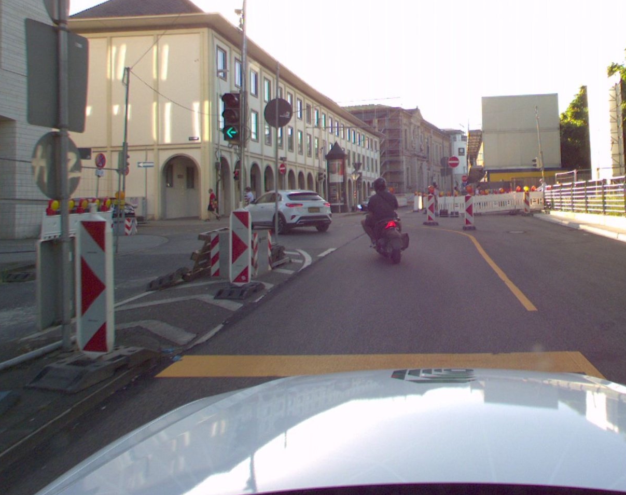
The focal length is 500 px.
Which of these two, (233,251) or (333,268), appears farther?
(333,268)

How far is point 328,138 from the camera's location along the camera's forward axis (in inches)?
2175

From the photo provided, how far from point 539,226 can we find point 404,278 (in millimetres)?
11034

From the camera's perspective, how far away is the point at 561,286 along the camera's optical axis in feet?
22.3

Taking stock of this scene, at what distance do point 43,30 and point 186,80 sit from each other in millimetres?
26857

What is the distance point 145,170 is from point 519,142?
26.0 metres

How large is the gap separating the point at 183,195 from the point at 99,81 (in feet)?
26.6

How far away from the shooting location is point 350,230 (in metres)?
18.3

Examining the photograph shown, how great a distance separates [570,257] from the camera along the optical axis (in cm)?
934

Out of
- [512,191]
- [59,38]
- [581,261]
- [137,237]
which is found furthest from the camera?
[512,191]

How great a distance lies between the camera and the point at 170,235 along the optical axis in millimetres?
18863

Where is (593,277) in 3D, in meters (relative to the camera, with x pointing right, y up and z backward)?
(4.35, -0.52, -7.20)

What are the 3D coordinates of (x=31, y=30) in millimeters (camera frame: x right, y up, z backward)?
(-2330, 1849, -4729)

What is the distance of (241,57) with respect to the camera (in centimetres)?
905

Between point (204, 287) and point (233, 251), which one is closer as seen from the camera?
point (233, 251)

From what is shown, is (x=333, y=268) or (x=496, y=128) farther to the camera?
(x=496, y=128)

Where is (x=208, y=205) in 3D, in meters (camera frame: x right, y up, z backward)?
(-5.61, 2.48, -30.64)

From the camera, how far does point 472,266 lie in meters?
8.86

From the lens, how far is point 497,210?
2837 cm

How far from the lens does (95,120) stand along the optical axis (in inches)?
1262

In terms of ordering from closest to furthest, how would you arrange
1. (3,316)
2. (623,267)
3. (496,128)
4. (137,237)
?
(3,316)
(623,267)
(137,237)
(496,128)

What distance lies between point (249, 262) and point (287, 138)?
1439 inches

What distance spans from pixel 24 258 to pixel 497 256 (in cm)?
1013
